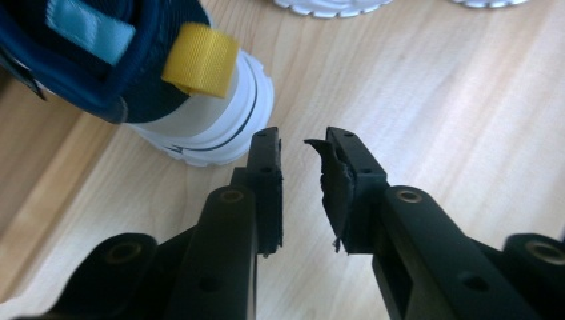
If you measured from the camera, would point (315, 171) or point (271, 222) be closer?
point (271, 222)
Could you work out the distance between point (47, 43) and point (385, 38) (inches)? A rough figure will do. Just the number.
8
Tell me the distance from the viewpoint to point (47, 43). (Unit: inches) A rough figure will do. Just the number.
4
From where this photo was taken, how far away is point (283, 171) (inches)? A rough figure will do. Just the number.
8
i need the depth for point (417, 150)
(Unit: inches) A rough figure will do. Just the number.
8
Distance of point (73, 122) from the lens (inches)? A rough figure will do. Just the number.
8
please estimate depth for point (385, 38)
(Unit: inches) A rough figure will do. Just the number.
8
